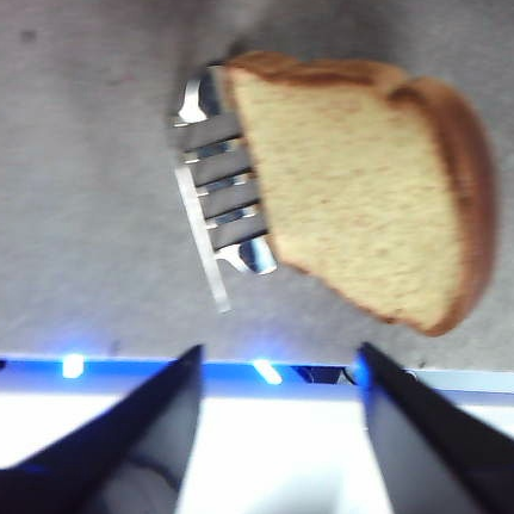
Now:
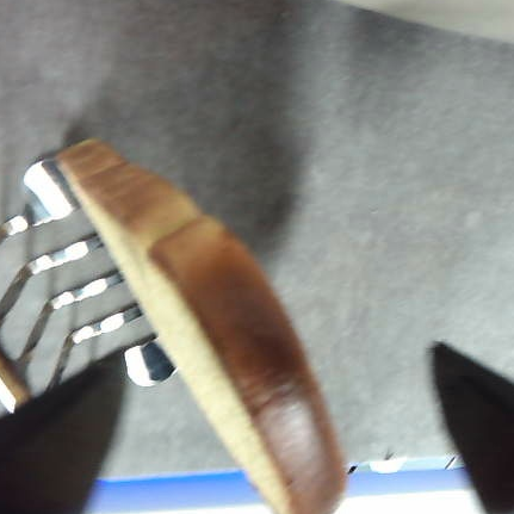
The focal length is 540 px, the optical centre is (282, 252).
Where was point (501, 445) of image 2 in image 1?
on the gripper
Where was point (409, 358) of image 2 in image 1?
hidden
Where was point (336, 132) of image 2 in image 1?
[426, 72]
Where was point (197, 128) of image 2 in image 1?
[326, 54]
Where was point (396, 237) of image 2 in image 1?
hidden
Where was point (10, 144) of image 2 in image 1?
[188, 50]
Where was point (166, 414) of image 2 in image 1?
on the gripper
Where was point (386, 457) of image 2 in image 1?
on the gripper
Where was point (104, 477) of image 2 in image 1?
on the gripper
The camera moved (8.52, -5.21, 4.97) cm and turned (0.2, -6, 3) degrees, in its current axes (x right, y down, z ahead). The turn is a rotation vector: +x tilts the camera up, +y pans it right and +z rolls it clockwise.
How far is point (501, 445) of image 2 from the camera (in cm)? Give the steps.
Match in image 1: it moves with the camera, so can't triangulate
Depth ≈ 8.1 cm
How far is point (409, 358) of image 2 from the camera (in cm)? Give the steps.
Match in image 1: hidden, so can't triangulate
Depth ≈ 31.8 cm
